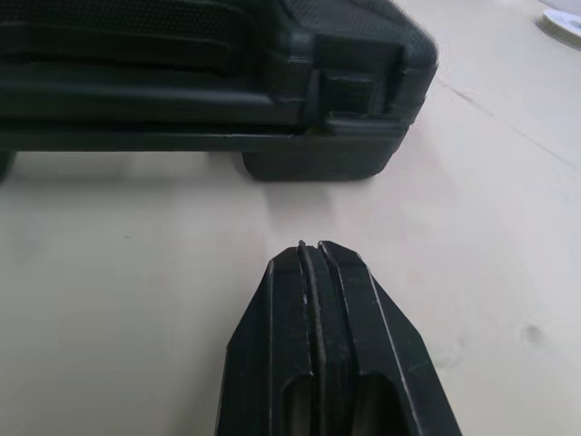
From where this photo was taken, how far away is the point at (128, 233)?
approximately 11.7 centimetres
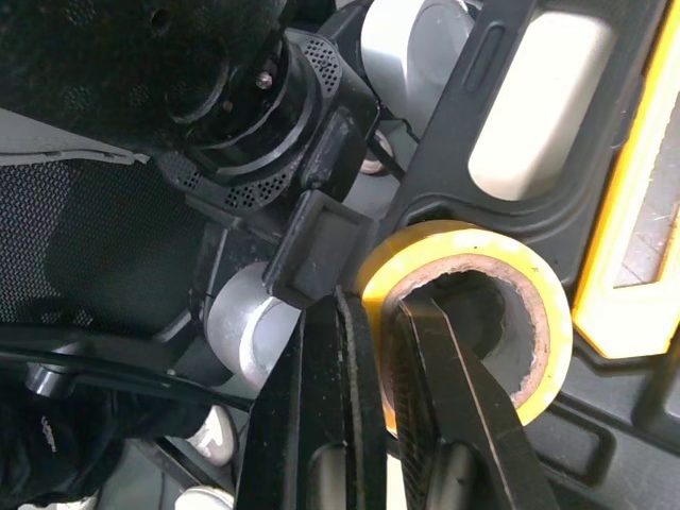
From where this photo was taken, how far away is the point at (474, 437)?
approximately 5.9 centimetres
